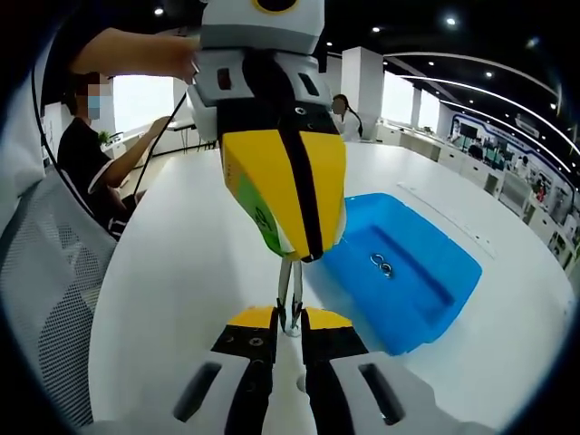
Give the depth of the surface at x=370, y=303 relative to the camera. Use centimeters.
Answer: It's about 13.9 centimeters away.
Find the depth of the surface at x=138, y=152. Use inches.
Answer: The surface at x=138, y=152 sits about 19.8 inches away.
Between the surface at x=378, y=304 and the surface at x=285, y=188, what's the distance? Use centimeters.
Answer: ~12.3 centimeters
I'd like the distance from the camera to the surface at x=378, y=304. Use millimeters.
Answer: That's 129 millimeters.
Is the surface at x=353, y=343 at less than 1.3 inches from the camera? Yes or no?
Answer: No
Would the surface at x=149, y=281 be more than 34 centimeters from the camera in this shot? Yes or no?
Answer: No
